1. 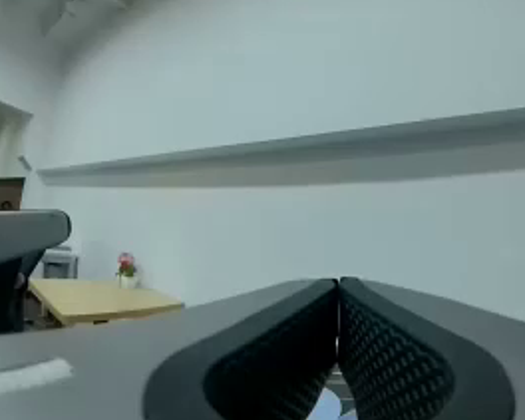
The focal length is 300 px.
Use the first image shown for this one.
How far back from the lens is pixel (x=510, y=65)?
59.8 centimeters.
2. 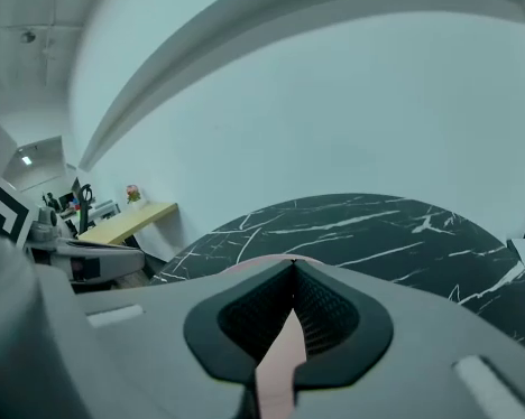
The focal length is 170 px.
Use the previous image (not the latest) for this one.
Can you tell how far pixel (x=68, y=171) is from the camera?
281.2 centimeters.
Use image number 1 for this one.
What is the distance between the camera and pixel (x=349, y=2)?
97.1 centimeters.
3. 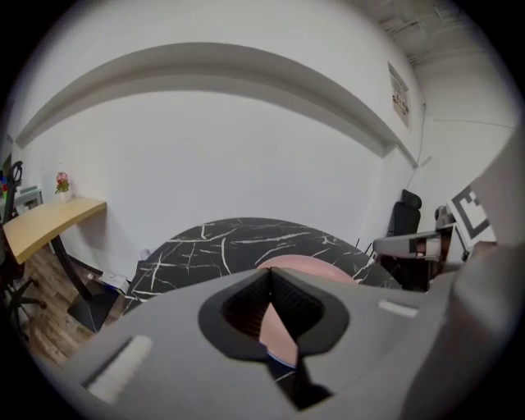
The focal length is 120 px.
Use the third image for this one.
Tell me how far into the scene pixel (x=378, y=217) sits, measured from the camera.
81.1 centimeters.
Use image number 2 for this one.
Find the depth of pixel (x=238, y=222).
60.0 centimeters.
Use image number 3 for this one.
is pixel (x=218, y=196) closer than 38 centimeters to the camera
Nope.
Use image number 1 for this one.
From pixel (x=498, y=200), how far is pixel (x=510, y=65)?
42.5 centimeters.
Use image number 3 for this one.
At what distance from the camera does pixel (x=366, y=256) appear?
41.3 centimeters.
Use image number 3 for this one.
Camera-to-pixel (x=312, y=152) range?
62.3 centimeters.
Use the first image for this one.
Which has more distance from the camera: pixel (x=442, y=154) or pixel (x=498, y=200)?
Pixel (x=442, y=154).
